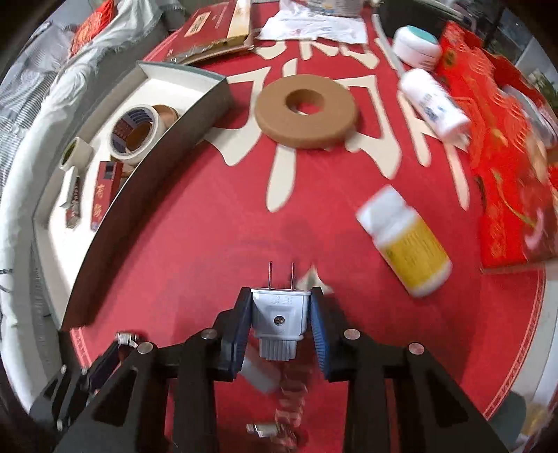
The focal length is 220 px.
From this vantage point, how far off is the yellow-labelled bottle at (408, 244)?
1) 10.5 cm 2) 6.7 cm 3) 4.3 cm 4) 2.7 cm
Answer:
1
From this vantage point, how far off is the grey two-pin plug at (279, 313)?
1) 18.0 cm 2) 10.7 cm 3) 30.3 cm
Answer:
2
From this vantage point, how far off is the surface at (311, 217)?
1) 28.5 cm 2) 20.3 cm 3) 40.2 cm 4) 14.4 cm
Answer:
4
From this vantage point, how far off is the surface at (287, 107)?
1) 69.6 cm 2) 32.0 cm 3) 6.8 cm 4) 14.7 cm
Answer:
4
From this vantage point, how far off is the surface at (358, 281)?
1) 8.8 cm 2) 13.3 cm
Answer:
2
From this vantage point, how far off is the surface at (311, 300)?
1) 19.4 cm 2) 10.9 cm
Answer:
2
